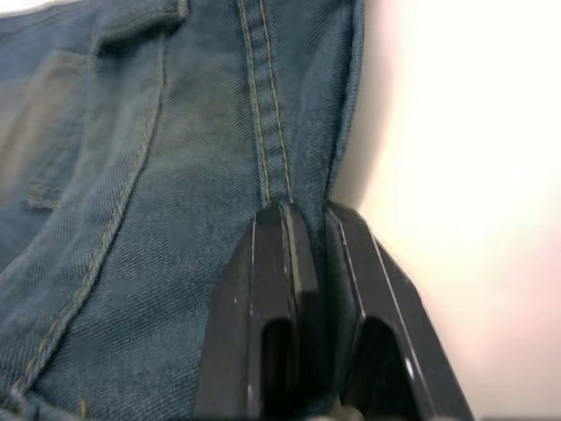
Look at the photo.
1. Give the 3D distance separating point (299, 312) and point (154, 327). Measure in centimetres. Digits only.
4.4
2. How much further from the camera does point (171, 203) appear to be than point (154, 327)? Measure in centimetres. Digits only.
2.0
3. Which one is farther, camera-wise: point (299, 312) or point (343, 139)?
point (343, 139)
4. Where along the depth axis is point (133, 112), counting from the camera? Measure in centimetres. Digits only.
13.7
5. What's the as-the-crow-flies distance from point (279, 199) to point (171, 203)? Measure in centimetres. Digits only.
3.5
